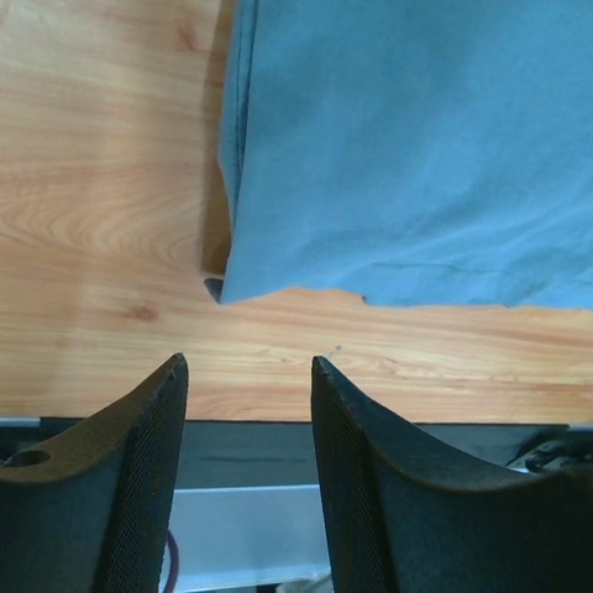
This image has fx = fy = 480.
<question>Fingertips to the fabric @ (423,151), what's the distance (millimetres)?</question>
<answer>100 mm</answer>
